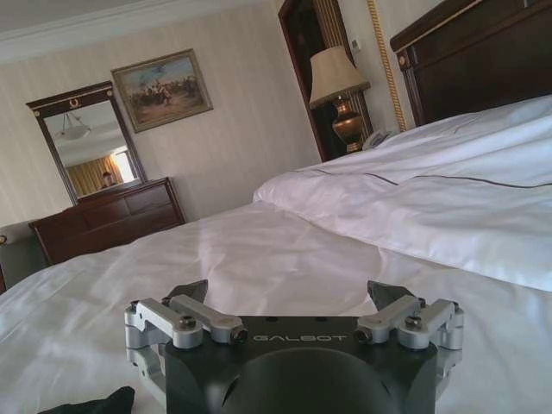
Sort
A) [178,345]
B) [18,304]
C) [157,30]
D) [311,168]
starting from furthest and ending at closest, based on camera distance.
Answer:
[157,30]
[311,168]
[18,304]
[178,345]

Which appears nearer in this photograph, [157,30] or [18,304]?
[18,304]

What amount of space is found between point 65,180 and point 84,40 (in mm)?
1323

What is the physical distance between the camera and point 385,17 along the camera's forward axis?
6.506 ft

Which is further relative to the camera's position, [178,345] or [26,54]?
[26,54]

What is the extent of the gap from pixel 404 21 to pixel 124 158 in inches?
103.61

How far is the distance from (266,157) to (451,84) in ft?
7.144

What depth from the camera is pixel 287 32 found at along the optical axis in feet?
11.227

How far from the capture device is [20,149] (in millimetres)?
3083

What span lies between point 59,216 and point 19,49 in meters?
1.598

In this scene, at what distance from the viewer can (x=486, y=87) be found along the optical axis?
1459 millimetres

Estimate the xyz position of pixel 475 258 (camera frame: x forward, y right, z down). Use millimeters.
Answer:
(344, 207, 50)

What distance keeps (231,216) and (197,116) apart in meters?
2.392

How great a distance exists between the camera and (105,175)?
3237 millimetres

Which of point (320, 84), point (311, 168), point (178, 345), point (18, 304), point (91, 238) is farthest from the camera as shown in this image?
point (91, 238)

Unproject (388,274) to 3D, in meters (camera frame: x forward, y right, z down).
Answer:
(0.425, 0.145, 0.082)

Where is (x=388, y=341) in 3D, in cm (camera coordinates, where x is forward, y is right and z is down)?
(12.5, 4.3, 4.9)

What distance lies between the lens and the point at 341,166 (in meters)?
1.066

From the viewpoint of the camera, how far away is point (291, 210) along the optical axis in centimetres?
100.1

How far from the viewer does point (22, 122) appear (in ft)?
10.076

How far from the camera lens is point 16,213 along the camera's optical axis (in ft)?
10.236

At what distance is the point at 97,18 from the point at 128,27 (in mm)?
265

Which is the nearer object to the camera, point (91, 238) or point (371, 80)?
point (371, 80)
